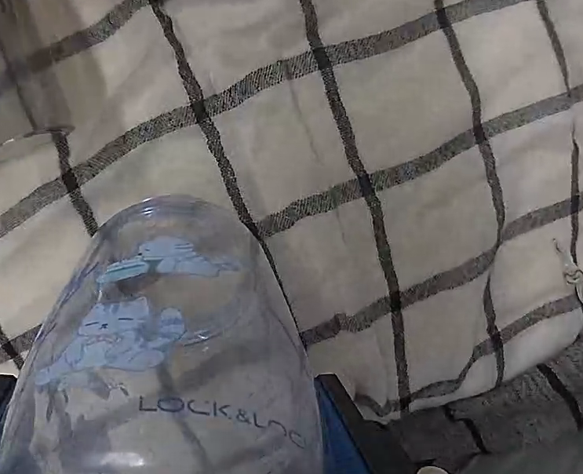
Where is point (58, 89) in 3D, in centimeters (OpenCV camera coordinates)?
(-8.6, -5.8, 16.3)

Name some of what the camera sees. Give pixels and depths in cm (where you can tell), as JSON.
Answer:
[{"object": "checked cloth", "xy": [406, 81], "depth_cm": 18.6}, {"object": "clear blue cup", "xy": [163, 434]}]

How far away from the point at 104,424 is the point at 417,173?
0.16m

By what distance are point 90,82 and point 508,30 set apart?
0.18 meters

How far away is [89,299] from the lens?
0.314 feet

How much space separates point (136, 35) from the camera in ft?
0.54

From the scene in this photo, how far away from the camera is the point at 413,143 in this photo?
0.630 ft

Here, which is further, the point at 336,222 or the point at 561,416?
the point at 561,416

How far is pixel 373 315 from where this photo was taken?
206mm

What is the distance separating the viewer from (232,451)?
0.248 ft

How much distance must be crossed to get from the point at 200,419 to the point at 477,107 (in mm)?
174

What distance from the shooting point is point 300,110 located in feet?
0.59

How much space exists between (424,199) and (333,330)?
0.220 feet

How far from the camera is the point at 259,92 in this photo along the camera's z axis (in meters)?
0.18

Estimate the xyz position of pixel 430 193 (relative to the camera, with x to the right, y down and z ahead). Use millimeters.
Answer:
(59, -18, 198)

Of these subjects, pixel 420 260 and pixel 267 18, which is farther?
pixel 420 260

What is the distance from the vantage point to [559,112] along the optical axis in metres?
0.20
